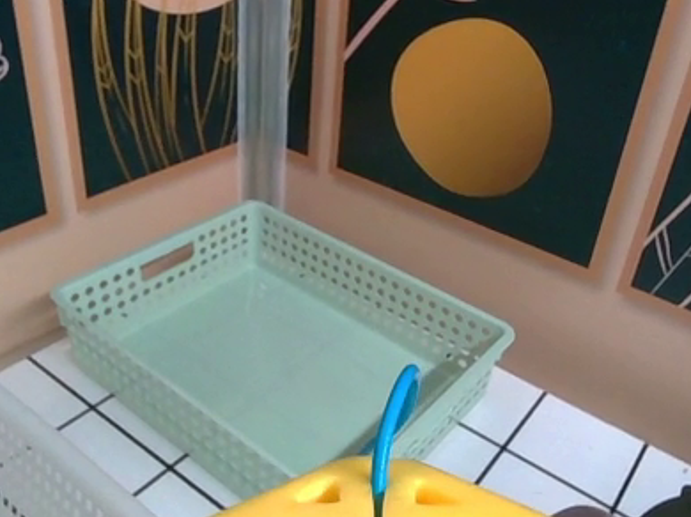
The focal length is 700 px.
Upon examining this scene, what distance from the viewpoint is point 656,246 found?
0.617 m

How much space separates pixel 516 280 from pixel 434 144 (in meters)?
0.165

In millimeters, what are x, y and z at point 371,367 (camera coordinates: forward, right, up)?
(684, 25, -105)

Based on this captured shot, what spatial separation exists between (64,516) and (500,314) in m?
0.466

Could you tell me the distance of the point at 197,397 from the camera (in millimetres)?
633

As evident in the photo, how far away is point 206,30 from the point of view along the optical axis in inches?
28.96

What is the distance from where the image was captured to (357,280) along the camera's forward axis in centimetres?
72.4

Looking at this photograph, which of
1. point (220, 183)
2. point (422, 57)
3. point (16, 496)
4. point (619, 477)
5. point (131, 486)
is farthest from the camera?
point (220, 183)

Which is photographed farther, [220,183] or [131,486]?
[220,183]

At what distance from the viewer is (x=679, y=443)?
2.186 ft

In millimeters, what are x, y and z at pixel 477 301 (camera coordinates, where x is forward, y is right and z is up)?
(765, 145, -47)

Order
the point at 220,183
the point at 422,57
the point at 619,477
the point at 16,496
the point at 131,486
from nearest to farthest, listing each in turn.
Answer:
1. the point at 16,496
2. the point at 131,486
3. the point at 619,477
4. the point at 422,57
5. the point at 220,183

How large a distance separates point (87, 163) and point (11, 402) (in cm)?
28.1

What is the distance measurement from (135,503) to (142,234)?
411 mm

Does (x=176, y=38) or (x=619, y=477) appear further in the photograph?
(x=176, y=38)

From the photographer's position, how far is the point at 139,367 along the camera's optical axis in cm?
55.5

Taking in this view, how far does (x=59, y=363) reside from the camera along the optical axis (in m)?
0.663

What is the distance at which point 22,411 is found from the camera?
469 millimetres

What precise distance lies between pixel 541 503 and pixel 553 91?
35.4 centimetres

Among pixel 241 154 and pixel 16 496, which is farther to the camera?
pixel 241 154

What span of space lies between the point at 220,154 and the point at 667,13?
19.76 inches

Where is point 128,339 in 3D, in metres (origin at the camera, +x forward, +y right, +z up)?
(0.690, -0.211, -0.078)

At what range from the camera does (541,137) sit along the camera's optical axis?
64.5cm
